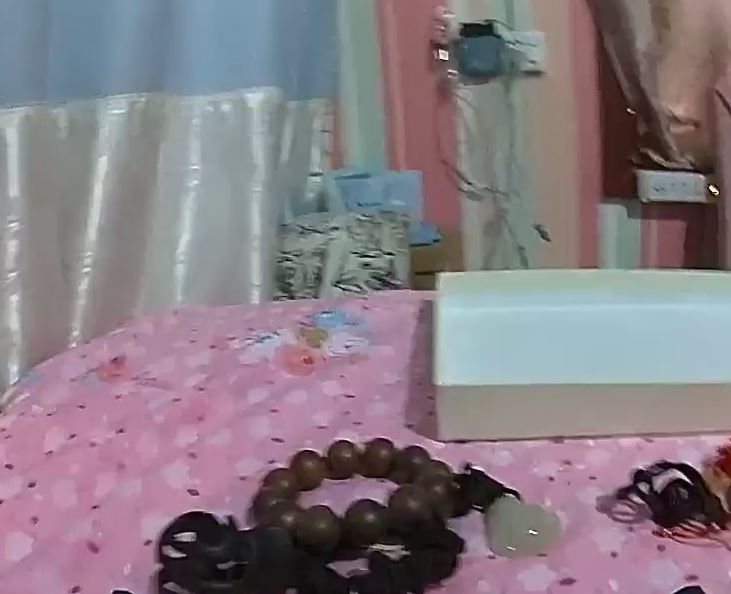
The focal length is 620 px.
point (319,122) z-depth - 1253 mm
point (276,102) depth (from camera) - 738 mm
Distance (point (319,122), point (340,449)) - 1059 mm
